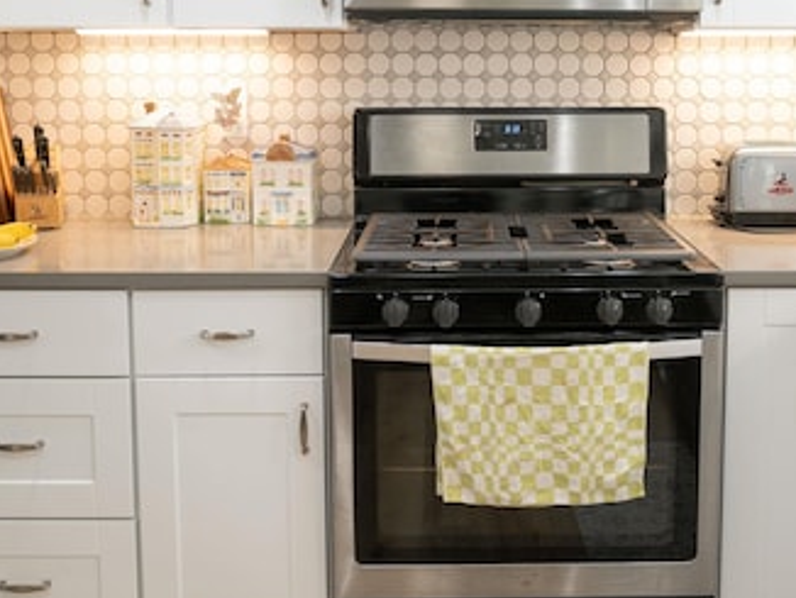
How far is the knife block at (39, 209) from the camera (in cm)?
248.2
